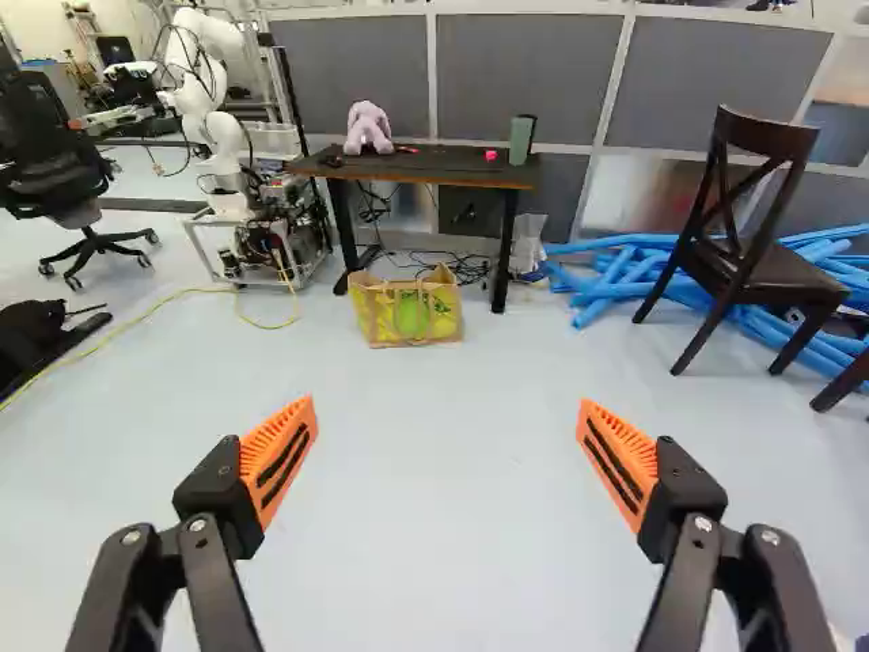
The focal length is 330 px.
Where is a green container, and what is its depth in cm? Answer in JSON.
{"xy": [520, 143], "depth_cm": 140.0}
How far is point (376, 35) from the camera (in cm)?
158.6
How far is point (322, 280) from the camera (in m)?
1.957
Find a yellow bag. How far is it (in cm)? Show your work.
Position in the image: (370, 314)
Edges: (355, 311), (459, 302)
Apparent span = √((459 − 355)² + (311 − 302)²) = 104 px
True span ≈ 47.5 cm
Depth = focal length × true span ÷ apparent span = 330 × 47.5 ÷ 104 = 150.7 cm
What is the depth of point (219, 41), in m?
1.291
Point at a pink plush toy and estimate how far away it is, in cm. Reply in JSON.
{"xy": [367, 125], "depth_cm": 155.4}
